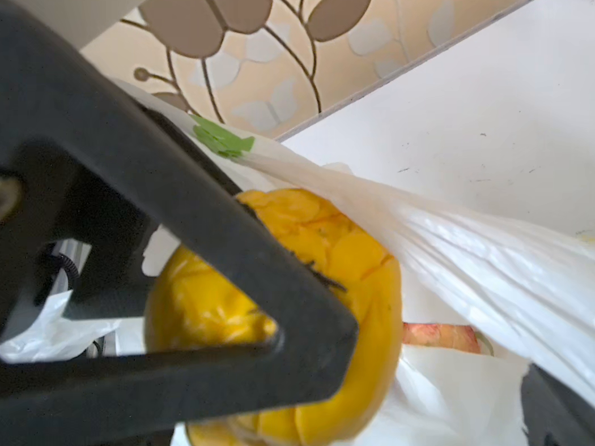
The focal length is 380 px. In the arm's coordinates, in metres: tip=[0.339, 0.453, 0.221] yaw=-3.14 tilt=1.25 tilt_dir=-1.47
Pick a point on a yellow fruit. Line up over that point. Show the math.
Yellow fruit: at (327, 244)
Spot straight below the gripper: (342, 386)
Error right in the picture ≈ 0.005 m, ignoring height (the point only appears left of the landing spot because of the viewpoint)
Error up in the picture ≈ 0.019 m
Picture right, in the arm's axes = (cos(yaw), sin(yaw)) = (cos(-3.14), sin(-3.14)) = (-1.000, -0.002)
Picture up, in the arm's axes = (-sin(yaw), cos(yaw)) = (0.002, -1.000)
Move = error right × picture right + error up × picture up = 0.005 × (-1.000, -0.002) + 0.019 × (0.002, -1.000) = (-0.005, -0.019) m
Target = tip + move = (0.339, 0.453) + (-0.005, -0.019) = (0.334, 0.434) m
Distance to move = √((-0.005)² + (-0.019)²) = 0.01965 m
Lined up before moving (within 0.02 m)? 0.01965 < 0.02, so yes
